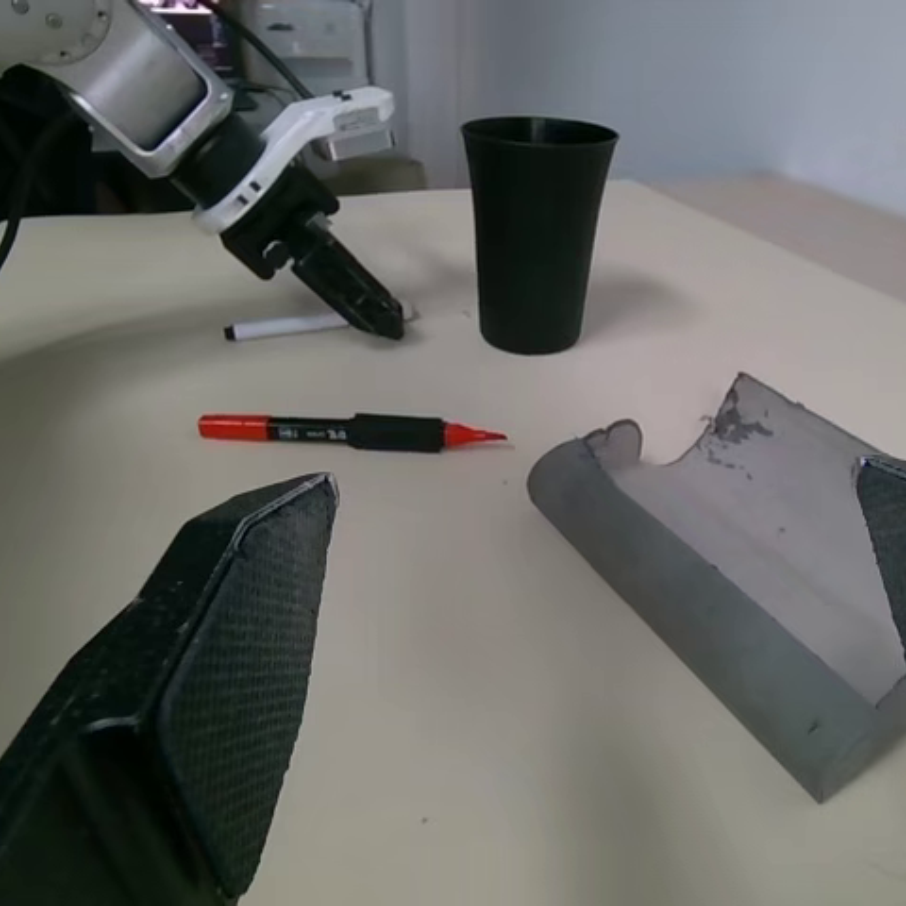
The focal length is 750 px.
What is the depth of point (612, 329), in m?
0.450
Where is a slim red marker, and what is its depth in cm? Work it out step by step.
Location: (365, 433)
Endpoints: (199, 421), (502, 440)
Apparent span = √((502 − 199)² + (440 − 421)²) = 304 px
Physical span ≈ 13.4 cm
Depth = focal length × physical span ÷ apparent span = 750 × 13.4 ÷ 304 = 33.1 cm
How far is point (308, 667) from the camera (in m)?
0.090
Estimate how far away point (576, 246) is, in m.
0.391
